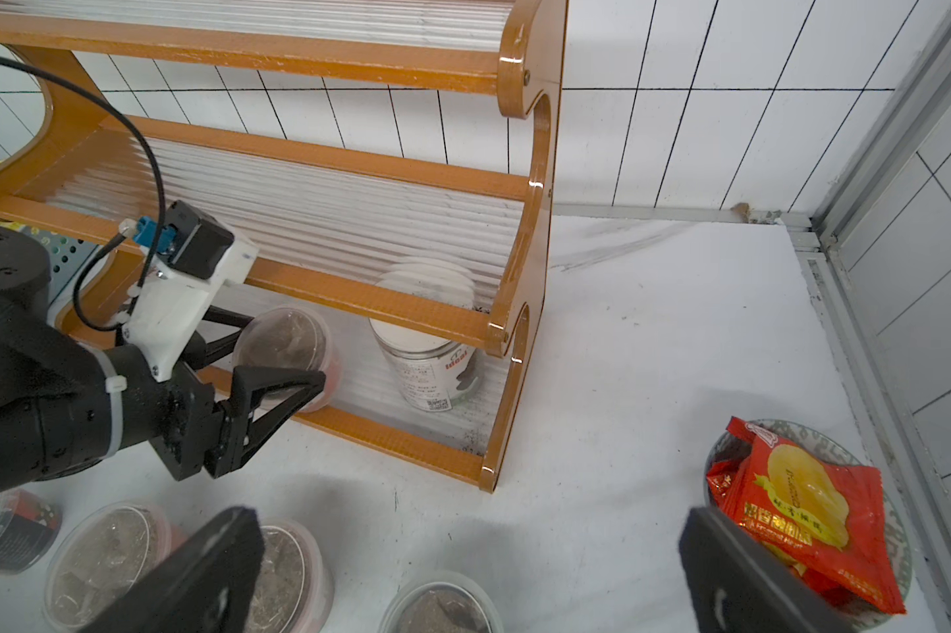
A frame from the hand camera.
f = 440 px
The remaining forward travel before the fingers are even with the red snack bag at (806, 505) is 13.2 cm.
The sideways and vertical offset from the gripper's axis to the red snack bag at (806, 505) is 21.4 cm to the right and 15.9 cm down.
